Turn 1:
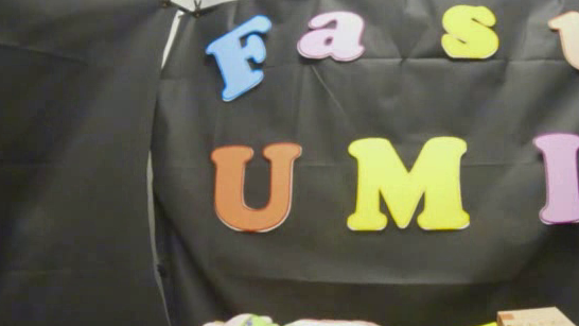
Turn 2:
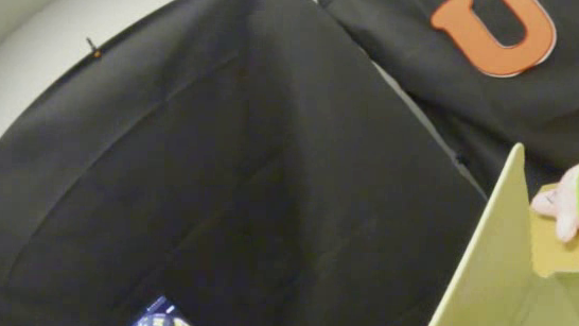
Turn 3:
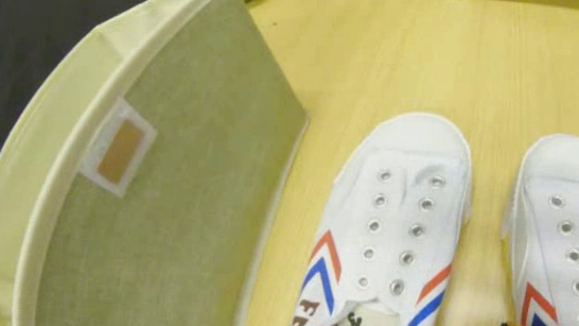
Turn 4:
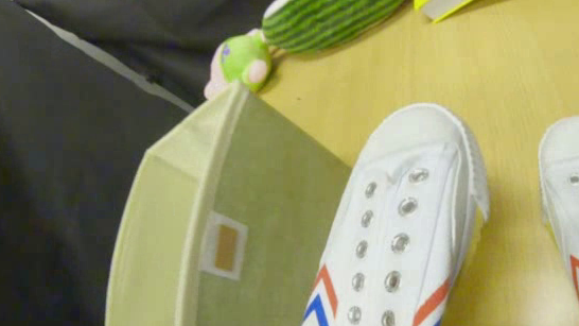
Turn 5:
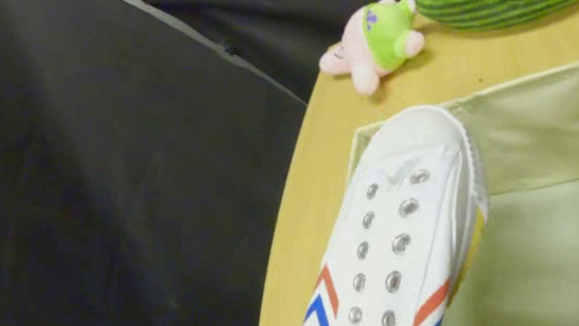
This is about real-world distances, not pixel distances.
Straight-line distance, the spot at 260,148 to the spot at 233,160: 9 cm.
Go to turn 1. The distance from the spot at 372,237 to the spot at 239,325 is 46 cm.
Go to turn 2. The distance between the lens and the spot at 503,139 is 82 cm.
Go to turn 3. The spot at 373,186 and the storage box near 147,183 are 13 cm apart.
